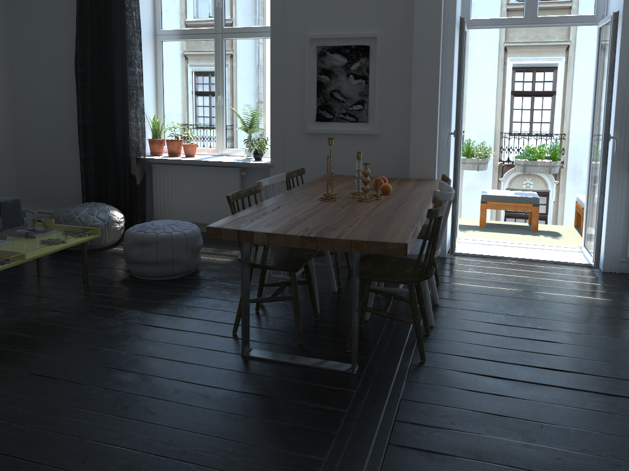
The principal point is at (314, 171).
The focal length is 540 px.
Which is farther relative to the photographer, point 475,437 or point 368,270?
point 368,270

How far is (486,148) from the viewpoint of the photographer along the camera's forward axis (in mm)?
6227

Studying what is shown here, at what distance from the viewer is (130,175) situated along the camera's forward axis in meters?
5.55

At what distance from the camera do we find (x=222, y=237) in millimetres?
2716

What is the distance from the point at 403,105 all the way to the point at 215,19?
2299mm

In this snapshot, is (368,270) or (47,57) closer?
(368,270)

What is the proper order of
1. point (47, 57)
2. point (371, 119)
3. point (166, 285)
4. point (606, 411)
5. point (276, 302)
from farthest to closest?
point (47, 57) → point (371, 119) → point (166, 285) → point (276, 302) → point (606, 411)

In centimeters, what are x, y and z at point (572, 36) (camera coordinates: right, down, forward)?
(558, -292, 1170)

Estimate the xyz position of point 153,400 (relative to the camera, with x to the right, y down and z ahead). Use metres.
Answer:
(-0.73, 1.04, 2.44)

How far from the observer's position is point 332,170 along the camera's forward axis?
5.03m

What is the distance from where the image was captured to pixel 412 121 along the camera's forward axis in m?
4.56

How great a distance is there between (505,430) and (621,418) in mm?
543

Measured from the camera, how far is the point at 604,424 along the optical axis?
7.51 feet

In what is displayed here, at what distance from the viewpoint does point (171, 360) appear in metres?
2.82

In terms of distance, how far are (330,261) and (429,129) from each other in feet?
4.86

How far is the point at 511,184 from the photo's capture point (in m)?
12.5

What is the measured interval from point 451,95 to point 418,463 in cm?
321

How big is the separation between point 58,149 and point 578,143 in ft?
34.3

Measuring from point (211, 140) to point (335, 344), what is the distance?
340cm

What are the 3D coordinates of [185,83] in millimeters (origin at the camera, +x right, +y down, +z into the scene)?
(-1416, -959, 5922)

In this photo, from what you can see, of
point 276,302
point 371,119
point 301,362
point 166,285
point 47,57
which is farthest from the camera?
point 47,57

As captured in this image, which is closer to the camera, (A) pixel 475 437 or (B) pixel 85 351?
(A) pixel 475 437

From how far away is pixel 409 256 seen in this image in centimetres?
327
